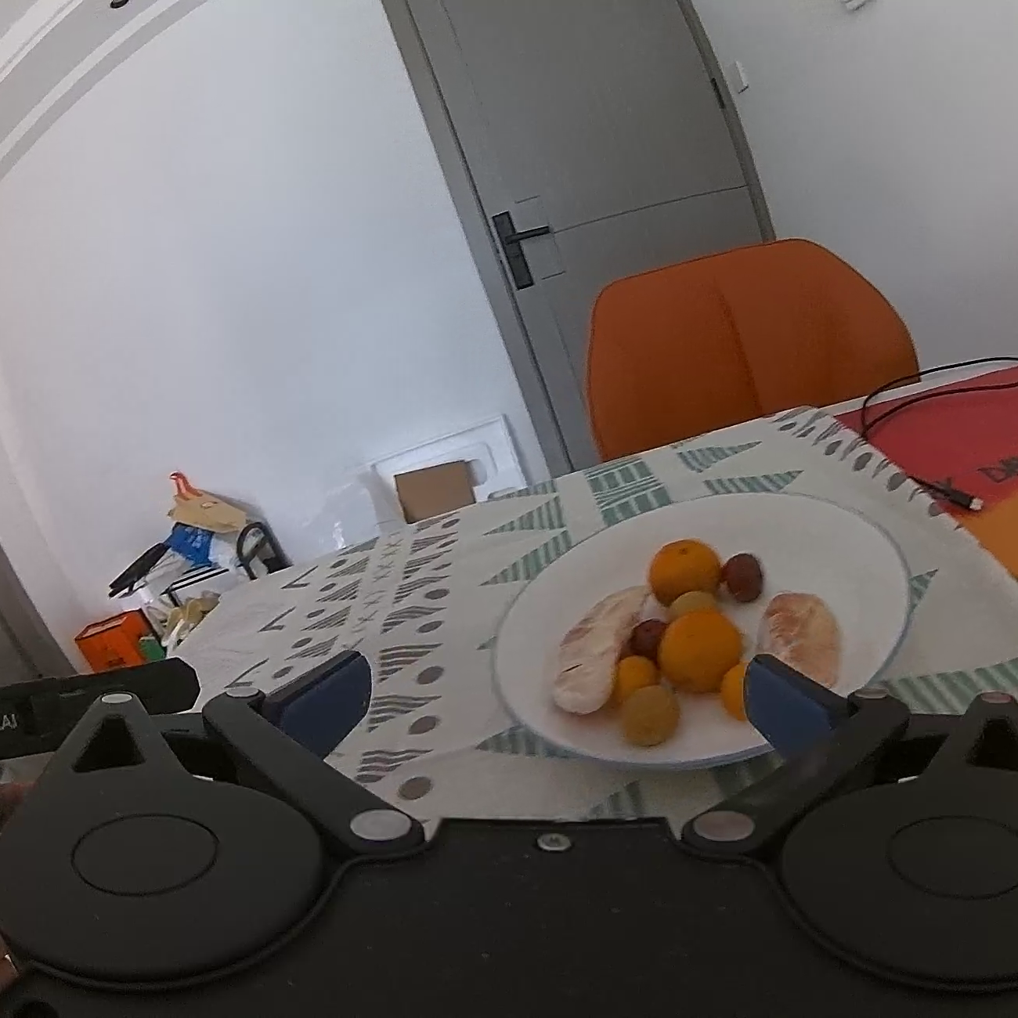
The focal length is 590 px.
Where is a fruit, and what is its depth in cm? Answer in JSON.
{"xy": [683, 567], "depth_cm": 30.7}
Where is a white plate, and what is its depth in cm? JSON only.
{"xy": [813, 546], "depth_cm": 30.0}
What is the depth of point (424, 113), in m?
1.390
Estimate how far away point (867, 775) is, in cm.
6.9
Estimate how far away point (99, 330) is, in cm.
158.0
